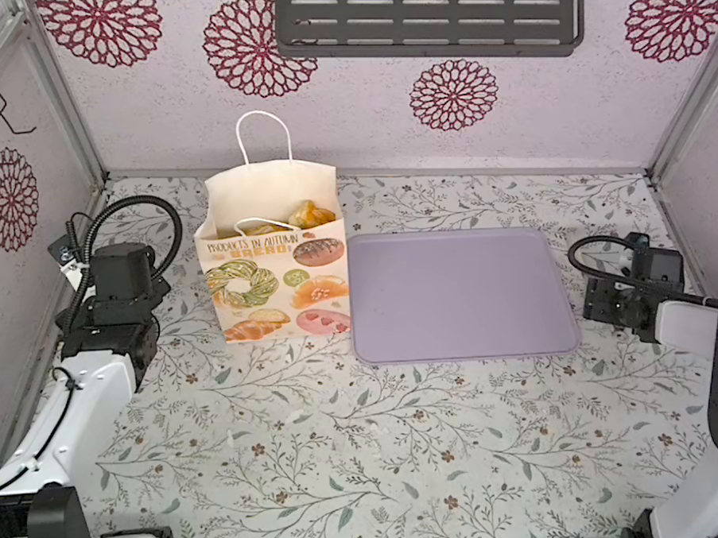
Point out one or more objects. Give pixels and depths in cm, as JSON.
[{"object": "printed white paper bag", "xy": [273, 251], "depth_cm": 83.1}, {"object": "knotted golden bun", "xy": [307, 215], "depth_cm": 90.1}]
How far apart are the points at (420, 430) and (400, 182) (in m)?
0.520
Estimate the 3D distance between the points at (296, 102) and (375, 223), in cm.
28.1
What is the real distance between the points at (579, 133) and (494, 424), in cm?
63.9
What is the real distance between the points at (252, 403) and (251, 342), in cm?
10.2
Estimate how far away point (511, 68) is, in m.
1.103
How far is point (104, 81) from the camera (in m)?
1.104
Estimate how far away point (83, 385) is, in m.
0.544
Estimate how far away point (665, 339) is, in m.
0.710
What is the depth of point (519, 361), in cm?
97.2
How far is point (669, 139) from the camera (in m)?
1.202
